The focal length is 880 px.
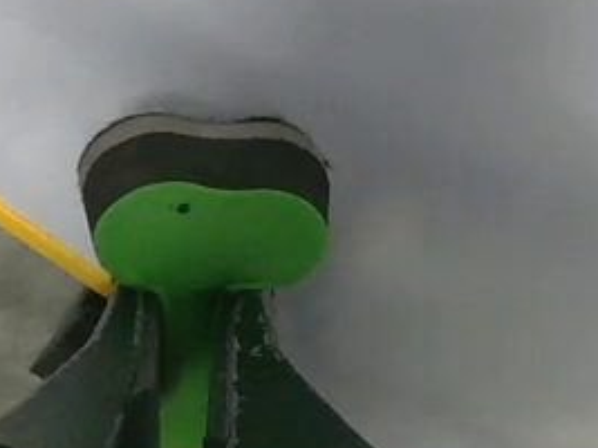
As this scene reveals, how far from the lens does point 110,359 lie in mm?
105

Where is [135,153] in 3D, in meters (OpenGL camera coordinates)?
(-0.025, 0.011, -0.131)

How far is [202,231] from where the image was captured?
13.2 cm

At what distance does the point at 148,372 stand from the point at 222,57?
96mm

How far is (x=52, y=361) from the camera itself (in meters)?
0.208

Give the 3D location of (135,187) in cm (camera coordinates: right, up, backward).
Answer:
(-2.4, 0.5, -12.8)

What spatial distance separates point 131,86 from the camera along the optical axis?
0.607 ft

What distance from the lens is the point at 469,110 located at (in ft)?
0.638

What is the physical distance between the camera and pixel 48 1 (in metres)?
0.178

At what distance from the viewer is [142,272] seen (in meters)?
0.134

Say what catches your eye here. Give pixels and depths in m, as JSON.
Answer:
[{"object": "small green eraser", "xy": [200, 209], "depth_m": 0.130}]

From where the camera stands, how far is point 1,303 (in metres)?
0.203
